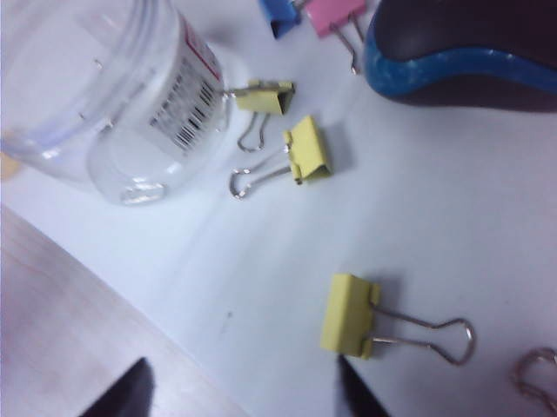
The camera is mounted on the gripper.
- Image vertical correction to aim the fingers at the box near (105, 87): Up.
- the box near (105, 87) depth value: 0.150 meters.
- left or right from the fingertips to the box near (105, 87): Left.
